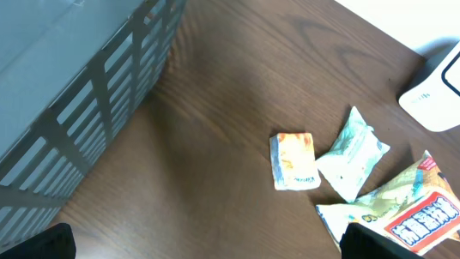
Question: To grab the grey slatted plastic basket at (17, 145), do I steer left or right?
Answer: left

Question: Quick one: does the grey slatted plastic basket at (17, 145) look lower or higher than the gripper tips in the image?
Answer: higher

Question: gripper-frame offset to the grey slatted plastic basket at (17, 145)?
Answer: left 2.3 inches, up 1.3 inches, forward 0.2 inches

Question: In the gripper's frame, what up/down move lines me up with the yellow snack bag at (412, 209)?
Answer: down 5.9 inches

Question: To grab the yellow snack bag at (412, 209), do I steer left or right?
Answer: right

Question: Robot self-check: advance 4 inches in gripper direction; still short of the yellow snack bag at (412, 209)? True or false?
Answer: true

